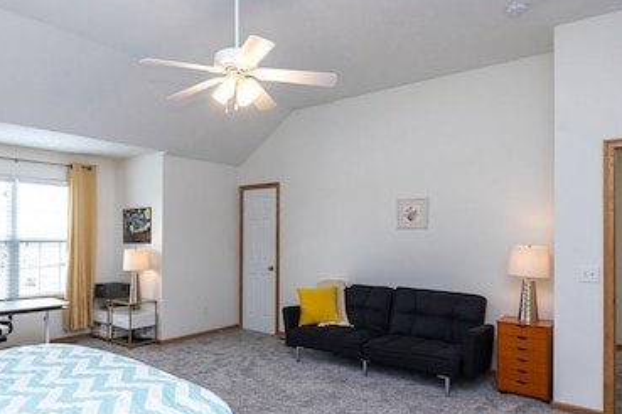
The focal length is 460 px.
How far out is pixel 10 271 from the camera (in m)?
5.09

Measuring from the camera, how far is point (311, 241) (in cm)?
610

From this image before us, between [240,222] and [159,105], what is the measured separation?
2442 mm

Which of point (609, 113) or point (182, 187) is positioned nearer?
point (609, 113)

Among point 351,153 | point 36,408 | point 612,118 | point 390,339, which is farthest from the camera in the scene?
point 351,153

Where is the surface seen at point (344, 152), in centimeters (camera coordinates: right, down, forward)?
(37, -66, 593)

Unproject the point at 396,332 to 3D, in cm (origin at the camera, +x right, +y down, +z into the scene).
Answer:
(87, 134, 496)

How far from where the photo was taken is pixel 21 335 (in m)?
5.09

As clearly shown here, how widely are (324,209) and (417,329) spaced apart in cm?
191

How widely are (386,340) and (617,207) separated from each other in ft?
11.4

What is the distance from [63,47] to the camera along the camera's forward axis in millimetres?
3614

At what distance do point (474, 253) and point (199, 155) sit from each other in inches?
140

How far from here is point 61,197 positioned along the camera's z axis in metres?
5.68

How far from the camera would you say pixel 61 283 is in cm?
562

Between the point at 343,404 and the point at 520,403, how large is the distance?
1460mm

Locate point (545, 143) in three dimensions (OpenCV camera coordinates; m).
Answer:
(2.13, -0.57, 4.78)

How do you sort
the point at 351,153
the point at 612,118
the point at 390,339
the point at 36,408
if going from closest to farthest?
the point at 36,408 → the point at 612,118 → the point at 390,339 → the point at 351,153

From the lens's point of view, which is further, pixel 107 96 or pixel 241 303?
pixel 241 303

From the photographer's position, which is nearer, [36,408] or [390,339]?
[36,408]

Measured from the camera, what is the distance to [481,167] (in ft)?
16.7

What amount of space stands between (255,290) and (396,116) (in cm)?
303

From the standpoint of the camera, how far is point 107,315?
18.3 ft

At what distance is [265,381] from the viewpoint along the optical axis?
4258mm
